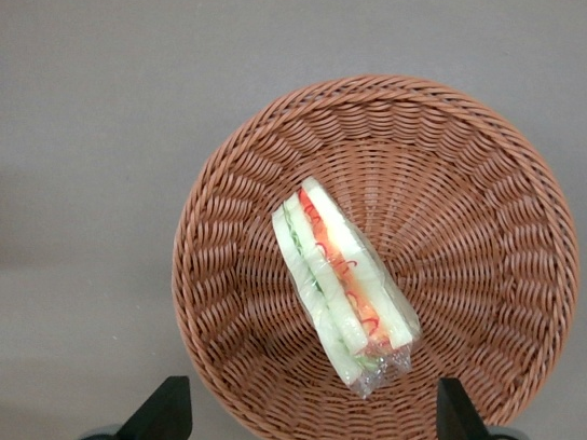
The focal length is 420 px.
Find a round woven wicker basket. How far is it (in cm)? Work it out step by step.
Position in the image: (475, 180)
Edge pixels: (198, 368), (550, 172)
Size in the image = √((550 - 198)² + (368 - 172)²) = 403 px
Actual size ≈ 28.9 cm
Depth = focal length × actual size / size in the image = 420 × 28.9 / 403 = 30.1 cm
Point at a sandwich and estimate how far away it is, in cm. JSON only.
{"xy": [343, 290], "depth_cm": 25.1}
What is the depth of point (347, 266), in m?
0.26
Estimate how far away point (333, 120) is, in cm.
30.0
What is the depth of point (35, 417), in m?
0.38
